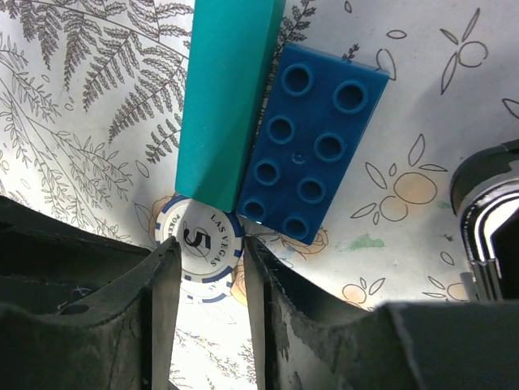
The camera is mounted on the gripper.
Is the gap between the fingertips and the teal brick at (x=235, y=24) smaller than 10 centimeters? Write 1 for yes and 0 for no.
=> 1
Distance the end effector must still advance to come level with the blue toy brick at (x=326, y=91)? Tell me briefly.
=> 1.1 centimeters ahead.
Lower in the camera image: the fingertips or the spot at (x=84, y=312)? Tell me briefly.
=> In the camera image, the spot at (x=84, y=312) appears lower than the fingertips.
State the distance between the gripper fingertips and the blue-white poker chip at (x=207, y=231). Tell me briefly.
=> Around 0.6 centimeters to the blue-white poker chip at (x=207, y=231).
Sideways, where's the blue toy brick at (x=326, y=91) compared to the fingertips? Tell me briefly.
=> Probably 3.5 centimeters to the right.
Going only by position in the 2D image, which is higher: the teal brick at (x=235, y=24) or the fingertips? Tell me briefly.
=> The teal brick at (x=235, y=24) is higher in the 2D image.
